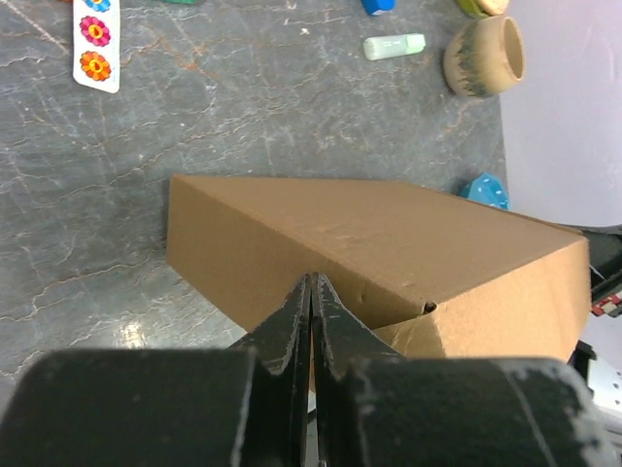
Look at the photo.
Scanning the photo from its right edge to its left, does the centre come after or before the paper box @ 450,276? after
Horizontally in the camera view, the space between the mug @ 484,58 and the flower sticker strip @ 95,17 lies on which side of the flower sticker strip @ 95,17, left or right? right
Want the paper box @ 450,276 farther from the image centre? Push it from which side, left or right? left
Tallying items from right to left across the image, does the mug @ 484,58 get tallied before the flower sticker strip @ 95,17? yes
